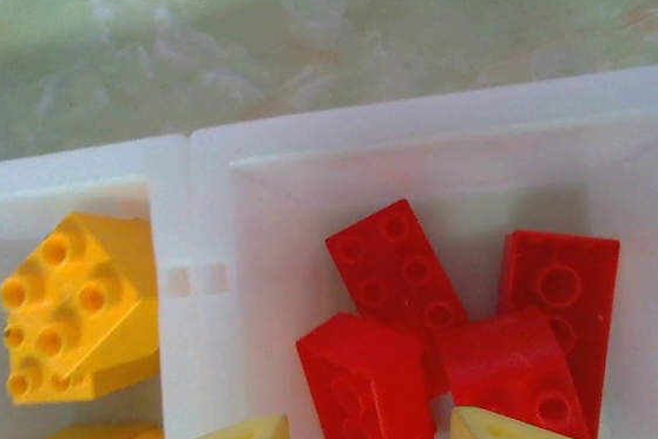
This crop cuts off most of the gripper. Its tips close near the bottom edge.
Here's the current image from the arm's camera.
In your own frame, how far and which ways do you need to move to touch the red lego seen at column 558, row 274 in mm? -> right: 59 millimetres / up: 7 millimetres / forward: 56 millimetres
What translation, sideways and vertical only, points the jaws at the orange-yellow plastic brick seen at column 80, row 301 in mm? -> left: 72 millimetres / up: 13 millimetres
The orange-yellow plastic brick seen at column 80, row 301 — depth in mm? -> about 114 millimetres
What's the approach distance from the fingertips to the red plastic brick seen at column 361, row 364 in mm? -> about 31 millimetres
